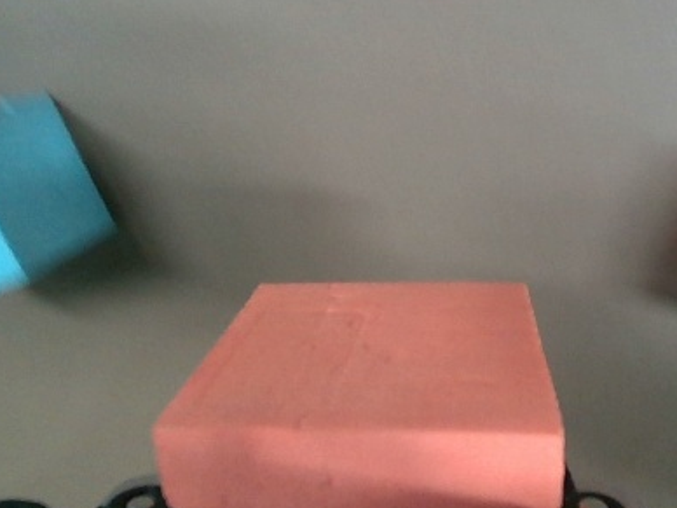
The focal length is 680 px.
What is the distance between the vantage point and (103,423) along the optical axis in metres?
0.331

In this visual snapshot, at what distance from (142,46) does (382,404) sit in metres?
0.207

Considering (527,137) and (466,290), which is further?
(527,137)

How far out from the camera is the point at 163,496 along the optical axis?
123 mm

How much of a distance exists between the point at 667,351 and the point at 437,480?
209mm

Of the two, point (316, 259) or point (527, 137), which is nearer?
point (527, 137)

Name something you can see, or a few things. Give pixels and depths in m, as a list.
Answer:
- orange block (362, 426): 0.107 m

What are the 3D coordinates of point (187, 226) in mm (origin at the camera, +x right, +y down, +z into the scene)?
(-62, -12, 292)

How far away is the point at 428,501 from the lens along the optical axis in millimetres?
108

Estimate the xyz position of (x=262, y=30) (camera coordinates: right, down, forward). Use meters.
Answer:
(-0.029, -0.086, 0.259)

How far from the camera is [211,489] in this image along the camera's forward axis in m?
0.114

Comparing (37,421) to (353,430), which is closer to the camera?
(353,430)

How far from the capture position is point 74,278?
309 mm

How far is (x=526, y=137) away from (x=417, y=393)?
0.169m

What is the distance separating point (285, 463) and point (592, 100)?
195 millimetres

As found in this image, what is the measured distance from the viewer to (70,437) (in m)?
0.336

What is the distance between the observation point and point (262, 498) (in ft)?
0.370

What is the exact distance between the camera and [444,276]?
11.04 inches
